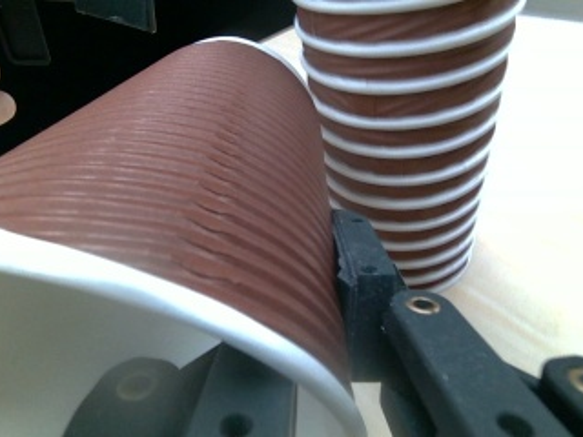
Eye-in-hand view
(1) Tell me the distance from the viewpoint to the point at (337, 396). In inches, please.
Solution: Maybe 2.4 in.
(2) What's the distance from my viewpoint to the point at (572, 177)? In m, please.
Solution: Depth: 0.274 m.
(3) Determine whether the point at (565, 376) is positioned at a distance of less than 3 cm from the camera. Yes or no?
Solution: no
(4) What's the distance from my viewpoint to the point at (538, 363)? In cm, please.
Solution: 19.2 cm from the camera.
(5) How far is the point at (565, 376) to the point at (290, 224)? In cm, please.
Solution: Roughly 4.9 cm.
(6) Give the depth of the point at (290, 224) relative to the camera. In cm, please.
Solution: It's roughly 7.7 cm from the lens.
